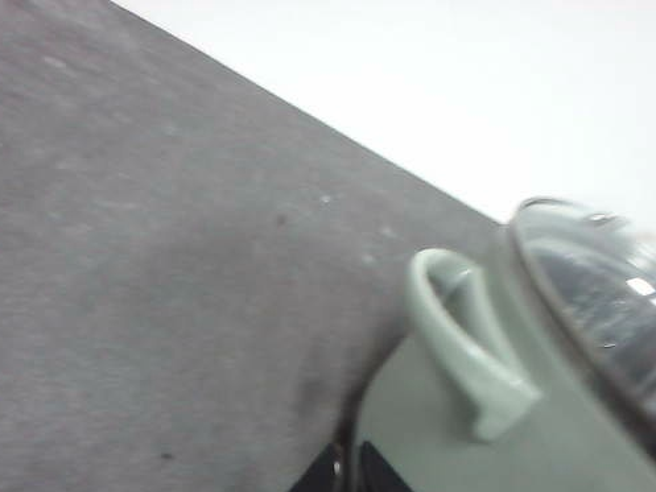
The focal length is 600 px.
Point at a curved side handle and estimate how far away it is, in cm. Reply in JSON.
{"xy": [491, 379], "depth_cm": 18.6}
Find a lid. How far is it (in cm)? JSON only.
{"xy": [652, 300], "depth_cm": 33.2}
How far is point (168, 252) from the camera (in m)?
0.365
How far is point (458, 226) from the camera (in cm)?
68.4
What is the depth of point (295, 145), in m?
0.614
